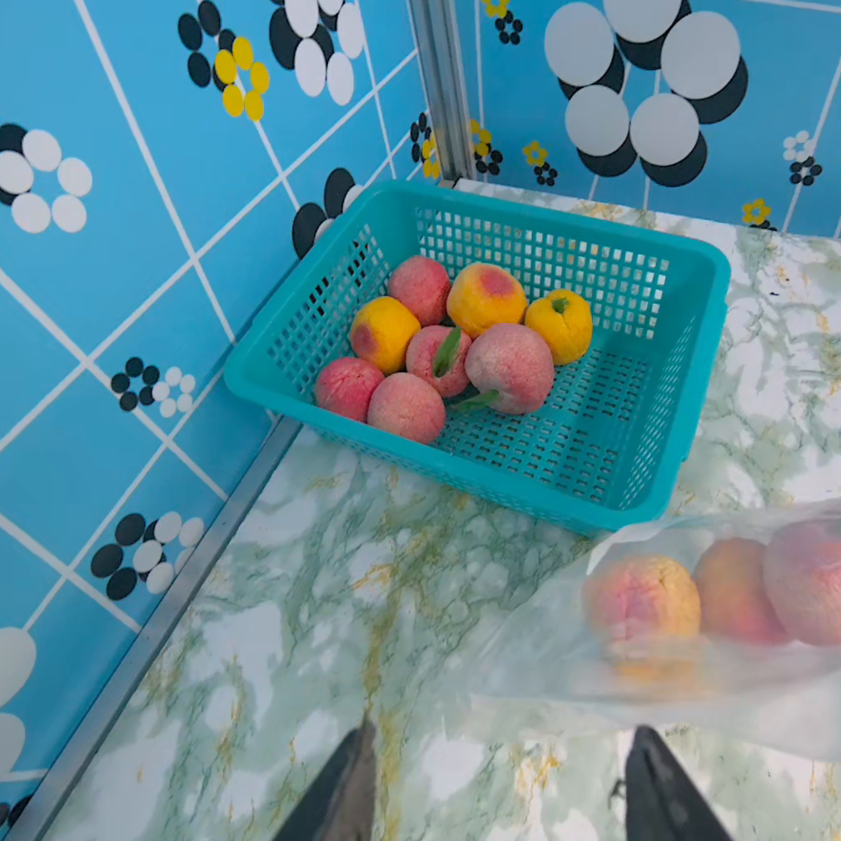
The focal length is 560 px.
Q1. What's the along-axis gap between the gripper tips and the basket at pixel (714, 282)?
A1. Roughly 0.391 metres.

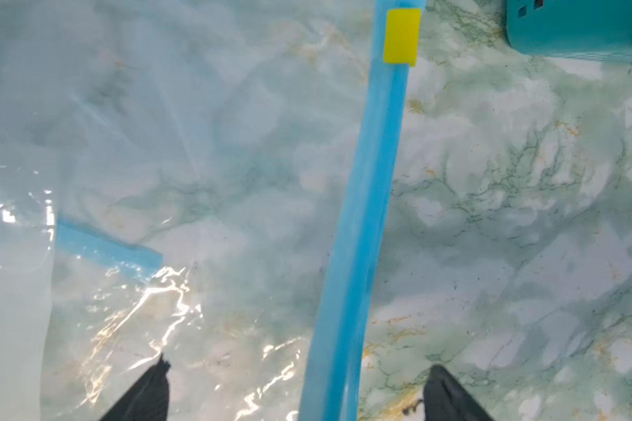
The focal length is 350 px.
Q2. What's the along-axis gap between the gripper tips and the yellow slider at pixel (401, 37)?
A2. Roughly 0.051 metres.

